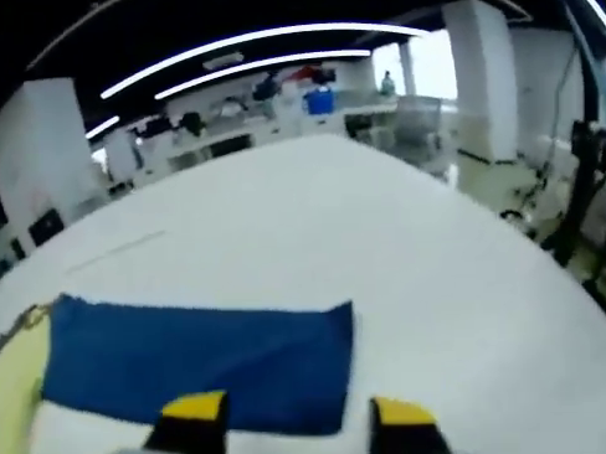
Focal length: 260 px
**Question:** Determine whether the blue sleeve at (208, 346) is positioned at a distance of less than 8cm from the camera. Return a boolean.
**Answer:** false

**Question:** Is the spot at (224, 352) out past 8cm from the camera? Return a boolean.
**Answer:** true

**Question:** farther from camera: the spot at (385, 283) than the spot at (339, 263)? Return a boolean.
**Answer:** false

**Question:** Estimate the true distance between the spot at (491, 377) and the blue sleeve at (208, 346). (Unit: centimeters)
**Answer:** 19cm

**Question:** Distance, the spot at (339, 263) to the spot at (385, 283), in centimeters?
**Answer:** 5cm

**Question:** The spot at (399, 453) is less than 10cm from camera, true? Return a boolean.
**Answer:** true

